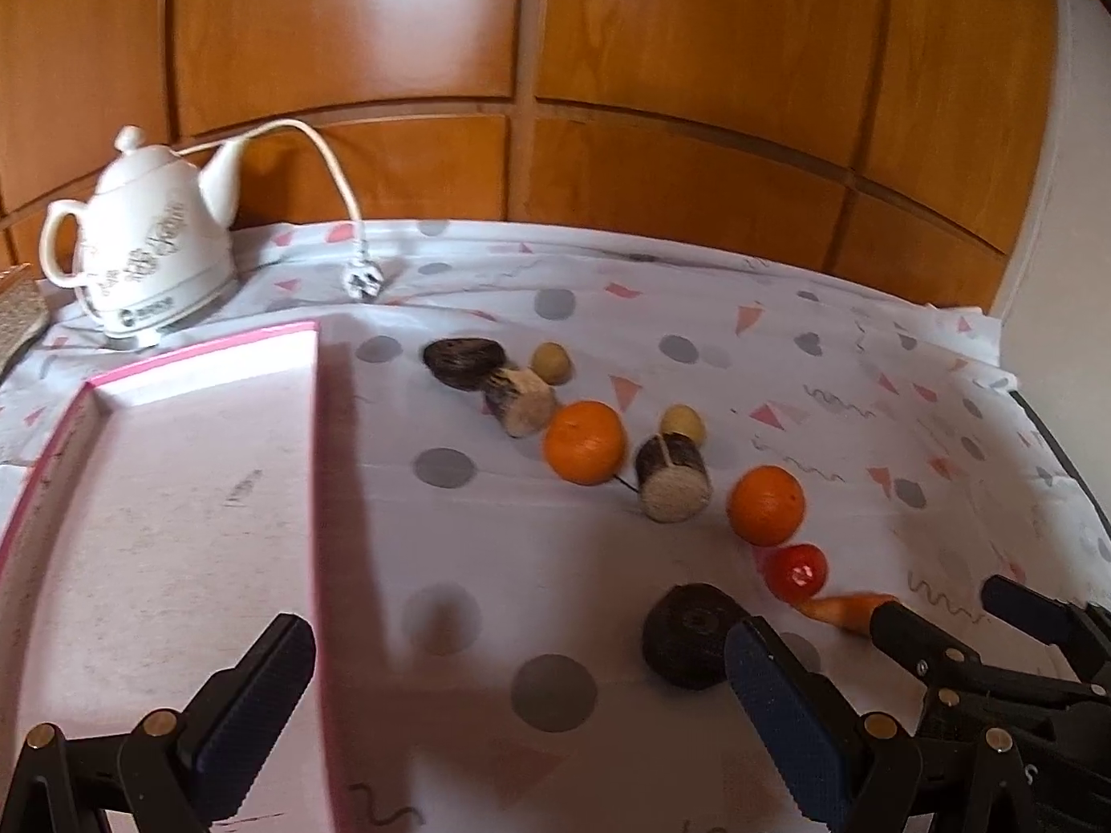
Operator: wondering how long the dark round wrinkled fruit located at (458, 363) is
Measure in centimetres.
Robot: approximately 4.5 centimetres
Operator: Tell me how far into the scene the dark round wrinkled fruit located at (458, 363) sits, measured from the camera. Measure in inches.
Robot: approximately 10.6 inches
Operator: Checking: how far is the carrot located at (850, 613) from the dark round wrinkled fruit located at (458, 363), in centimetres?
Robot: approximately 24.0 centimetres
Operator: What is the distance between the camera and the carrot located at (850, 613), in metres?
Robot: approximately 0.181 metres
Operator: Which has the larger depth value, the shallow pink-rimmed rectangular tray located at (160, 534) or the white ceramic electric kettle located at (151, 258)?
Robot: the white ceramic electric kettle
